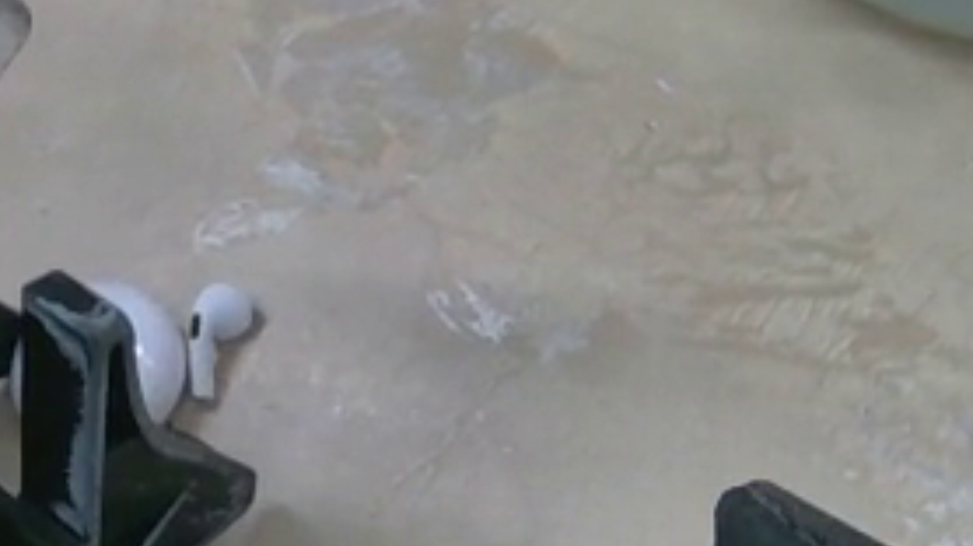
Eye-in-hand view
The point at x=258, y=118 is 0.0 cm above the floor.
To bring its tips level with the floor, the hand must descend 19.8 cm.
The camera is 33.8 cm above the floor.
